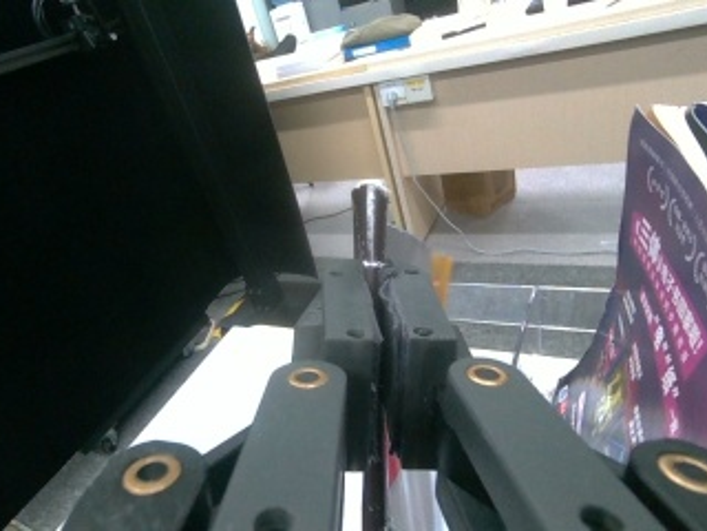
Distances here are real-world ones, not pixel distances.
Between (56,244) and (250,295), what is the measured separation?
2.345 ft

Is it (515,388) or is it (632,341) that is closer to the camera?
(515,388)

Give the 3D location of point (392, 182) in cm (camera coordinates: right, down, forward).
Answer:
(14.0, -30.4, 178.0)

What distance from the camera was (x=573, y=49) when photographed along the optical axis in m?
1.31

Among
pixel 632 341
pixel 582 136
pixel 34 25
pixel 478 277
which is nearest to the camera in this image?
pixel 632 341

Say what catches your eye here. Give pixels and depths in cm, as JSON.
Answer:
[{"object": "purple cover", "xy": [677, 332], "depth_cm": 21.9}, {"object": "thin dark sheet", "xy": [367, 226], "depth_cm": 11.8}, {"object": "wooden desk", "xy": [544, 100], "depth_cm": 141.9}]

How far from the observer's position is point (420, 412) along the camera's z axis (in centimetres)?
8.0

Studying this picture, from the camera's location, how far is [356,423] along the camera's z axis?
3.17 inches

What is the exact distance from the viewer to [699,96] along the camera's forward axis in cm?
126.5

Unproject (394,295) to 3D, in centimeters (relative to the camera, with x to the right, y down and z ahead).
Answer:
(0.8, 0.6, 9.2)

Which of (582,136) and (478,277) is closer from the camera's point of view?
(582,136)

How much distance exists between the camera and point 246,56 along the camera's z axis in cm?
129.5

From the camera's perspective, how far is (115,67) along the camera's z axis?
1305 millimetres

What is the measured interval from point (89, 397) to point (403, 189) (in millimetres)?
1237

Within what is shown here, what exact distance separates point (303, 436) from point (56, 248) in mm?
1393

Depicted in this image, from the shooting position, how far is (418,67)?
1.49 meters

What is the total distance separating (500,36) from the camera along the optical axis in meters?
1.38

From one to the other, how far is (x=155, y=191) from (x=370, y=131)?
752 mm
